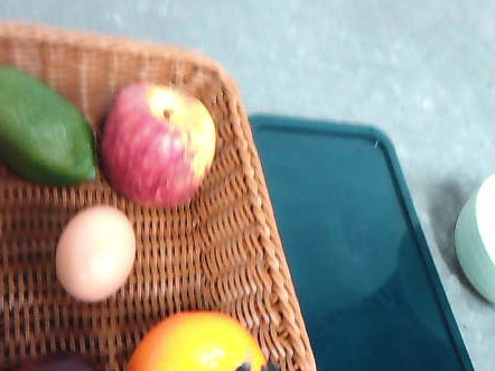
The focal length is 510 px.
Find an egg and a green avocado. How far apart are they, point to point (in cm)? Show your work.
Egg: pixel (95, 246), depth ≈ 28.9 cm
Green avocado: pixel (16, 117), depth ≈ 28.9 cm
Gap in the image plane ≈ 8.5 cm
Depth gap = 28.9 - 28.9 = 0.0 cm
Distance = √(gap in the image plane² + depth gap²) = √(8.5² + 0.0²) = 8.5 cm
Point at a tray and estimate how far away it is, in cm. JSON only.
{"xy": [394, 364], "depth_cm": 40.2}
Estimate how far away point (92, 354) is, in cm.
30.3
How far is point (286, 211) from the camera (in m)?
0.42
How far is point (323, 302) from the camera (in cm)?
39.9
